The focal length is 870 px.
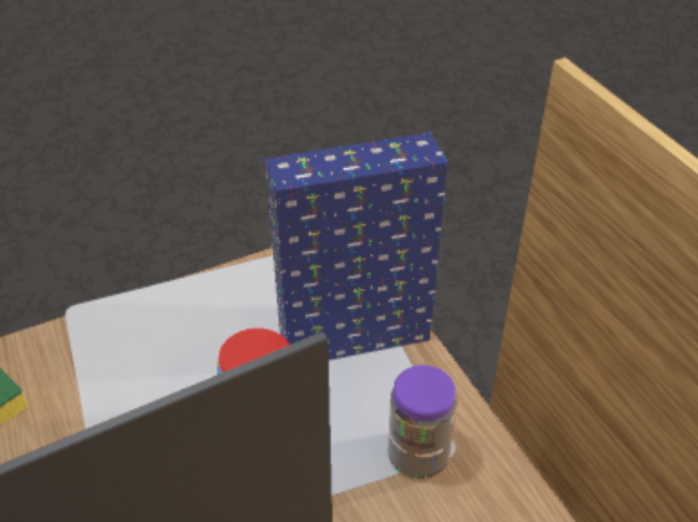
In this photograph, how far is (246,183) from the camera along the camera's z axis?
2784mm

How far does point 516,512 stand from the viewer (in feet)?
3.060

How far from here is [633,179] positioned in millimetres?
1189

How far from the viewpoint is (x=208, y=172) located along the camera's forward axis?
2824 mm

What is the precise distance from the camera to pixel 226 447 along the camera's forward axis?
59.2 centimetres

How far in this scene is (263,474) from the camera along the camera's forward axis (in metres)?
0.636

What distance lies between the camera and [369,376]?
1.063m
